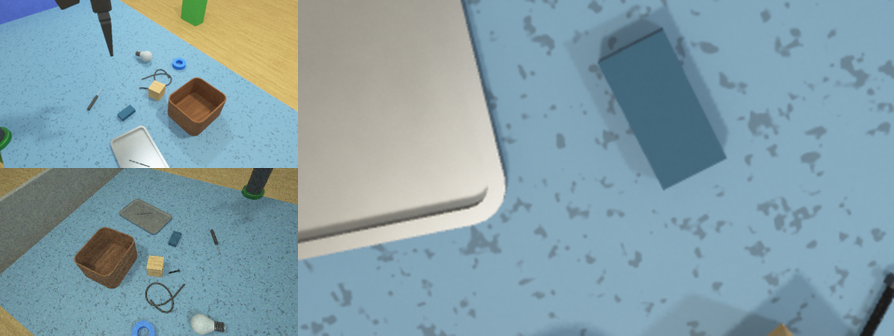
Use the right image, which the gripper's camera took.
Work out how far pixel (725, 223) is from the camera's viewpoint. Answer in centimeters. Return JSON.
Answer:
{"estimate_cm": 44.4}
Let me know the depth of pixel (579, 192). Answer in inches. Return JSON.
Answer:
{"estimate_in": 17.4}
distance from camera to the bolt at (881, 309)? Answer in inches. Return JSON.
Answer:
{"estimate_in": 17.4}
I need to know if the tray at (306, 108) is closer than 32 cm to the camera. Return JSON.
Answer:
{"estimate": false}
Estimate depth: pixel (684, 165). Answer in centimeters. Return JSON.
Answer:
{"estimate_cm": 42.2}
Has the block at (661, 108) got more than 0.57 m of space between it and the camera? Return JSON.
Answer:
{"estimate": false}
